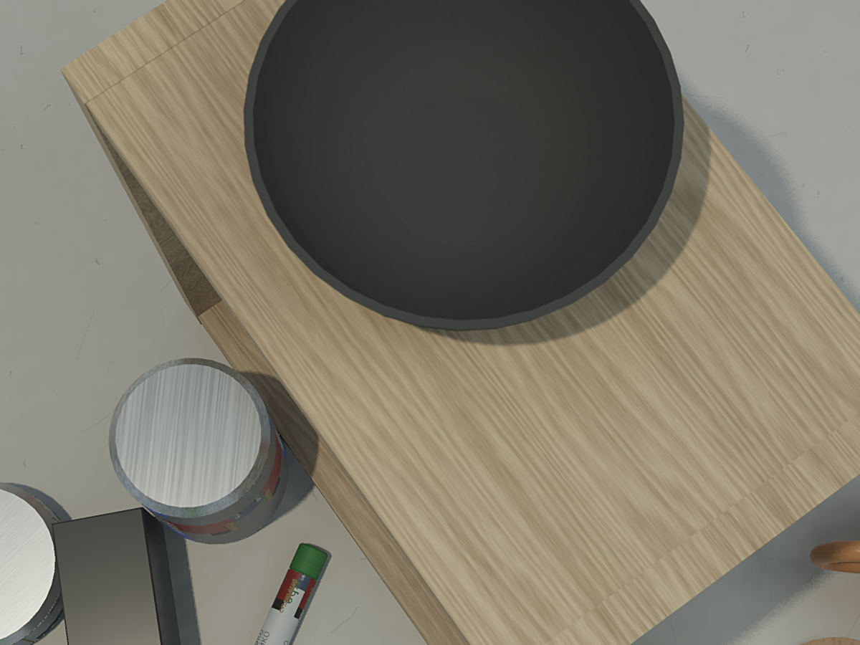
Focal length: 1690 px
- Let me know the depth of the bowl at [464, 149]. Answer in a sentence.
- The depth is 58.1 cm.
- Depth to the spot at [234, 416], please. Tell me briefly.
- Maybe 76.8 cm.
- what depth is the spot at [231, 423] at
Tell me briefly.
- 76.8 cm.
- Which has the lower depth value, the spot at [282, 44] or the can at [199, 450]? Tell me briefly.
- Closer: the spot at [282, 44]
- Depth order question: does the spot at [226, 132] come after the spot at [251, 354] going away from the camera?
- No.
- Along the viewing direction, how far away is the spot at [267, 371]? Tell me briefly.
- 87.0 cm.
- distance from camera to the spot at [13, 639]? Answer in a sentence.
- The spot at [13, 639] sits about 82.0 cm away.
